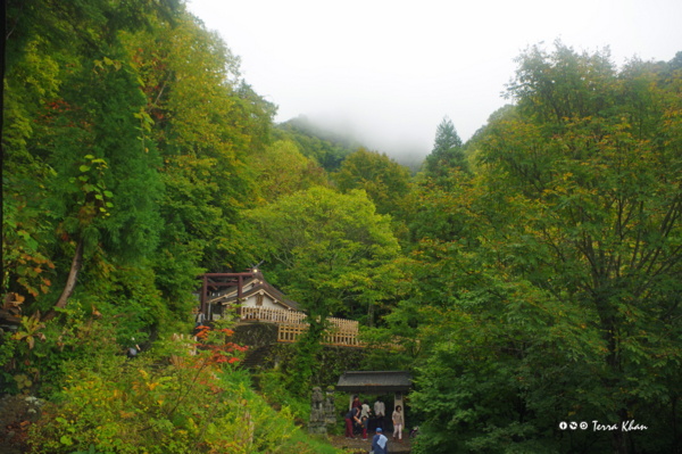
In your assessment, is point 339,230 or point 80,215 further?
point 339,230

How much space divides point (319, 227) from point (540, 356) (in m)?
16.1

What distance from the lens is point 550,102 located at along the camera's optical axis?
10141 mm

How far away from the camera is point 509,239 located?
28.2 ft

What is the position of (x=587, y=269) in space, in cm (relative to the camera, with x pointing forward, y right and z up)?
(873, 483, -83)

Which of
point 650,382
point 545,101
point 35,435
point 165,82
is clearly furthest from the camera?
point 165,82

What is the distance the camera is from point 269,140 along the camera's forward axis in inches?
1169

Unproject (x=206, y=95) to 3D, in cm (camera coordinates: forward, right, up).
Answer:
(1739, -527, 516)

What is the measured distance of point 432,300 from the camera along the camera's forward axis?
40.4ft

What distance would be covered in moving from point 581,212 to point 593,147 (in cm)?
128

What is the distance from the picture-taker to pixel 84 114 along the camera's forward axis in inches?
332

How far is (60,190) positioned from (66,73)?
13.6 ft

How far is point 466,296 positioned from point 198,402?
519 cm

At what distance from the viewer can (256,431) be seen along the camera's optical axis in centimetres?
814

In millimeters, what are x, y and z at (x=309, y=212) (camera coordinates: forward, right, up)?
(23719, -1667, 788)

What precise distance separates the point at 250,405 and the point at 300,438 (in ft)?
12.6

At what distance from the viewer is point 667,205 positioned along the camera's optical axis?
7492 millimetres

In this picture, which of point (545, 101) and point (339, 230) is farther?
point (339, 230)

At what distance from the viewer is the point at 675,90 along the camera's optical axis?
8.89 meters

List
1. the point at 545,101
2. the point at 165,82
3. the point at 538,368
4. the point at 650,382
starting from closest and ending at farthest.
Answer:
the point at 650,382 < the point at 538,368 < the point at 545,101 < the point at 165,82

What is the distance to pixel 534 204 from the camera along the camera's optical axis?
8.63 metres

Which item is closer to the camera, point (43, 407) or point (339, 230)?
point (43, 407)

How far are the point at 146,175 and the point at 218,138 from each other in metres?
12.1
